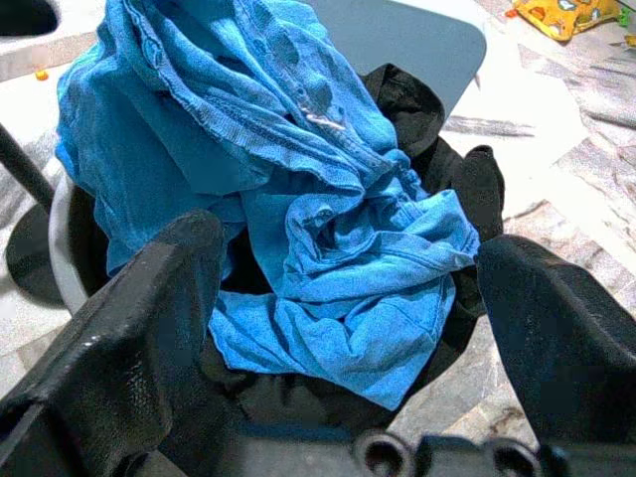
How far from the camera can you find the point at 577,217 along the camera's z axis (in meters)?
1.027

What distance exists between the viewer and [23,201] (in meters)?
0.892

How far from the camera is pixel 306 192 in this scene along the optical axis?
0.751ft

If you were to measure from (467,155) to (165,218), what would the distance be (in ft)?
0.690

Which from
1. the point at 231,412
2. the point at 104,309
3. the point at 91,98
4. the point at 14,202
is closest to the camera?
the point at 104,309

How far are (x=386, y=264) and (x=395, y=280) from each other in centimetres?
1.0

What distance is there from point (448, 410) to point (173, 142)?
29.70 inches

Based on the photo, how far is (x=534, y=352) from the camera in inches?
3.17

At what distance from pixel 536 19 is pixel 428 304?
155.7cm

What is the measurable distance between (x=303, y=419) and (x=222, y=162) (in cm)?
15.1

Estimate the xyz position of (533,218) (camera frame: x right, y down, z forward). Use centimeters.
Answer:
(54.0, -4.7, 101.0)

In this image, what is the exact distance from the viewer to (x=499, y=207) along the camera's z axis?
11.31 inches

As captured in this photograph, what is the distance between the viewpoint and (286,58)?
8.42 inches

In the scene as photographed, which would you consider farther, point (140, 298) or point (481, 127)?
point (481, 127)

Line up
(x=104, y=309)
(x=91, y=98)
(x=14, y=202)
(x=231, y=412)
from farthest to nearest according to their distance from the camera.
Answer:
1. (x=14, y=202)
2. (x=231, y=412)
3. (x=91, y=98)
4. (x=104, y=309)

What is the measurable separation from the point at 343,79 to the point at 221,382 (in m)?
0.194

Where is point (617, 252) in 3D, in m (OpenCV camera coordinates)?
(0.735, 0.040, 0.985)

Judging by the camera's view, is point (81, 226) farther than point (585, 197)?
No

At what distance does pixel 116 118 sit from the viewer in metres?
0.198

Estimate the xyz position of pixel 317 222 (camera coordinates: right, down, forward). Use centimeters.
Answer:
(-0.1, -0.8, 22.7)

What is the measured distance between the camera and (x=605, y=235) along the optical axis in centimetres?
100.8

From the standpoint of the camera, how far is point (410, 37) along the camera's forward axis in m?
0.385

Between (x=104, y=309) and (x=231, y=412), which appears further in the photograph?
(x=231, y=412)
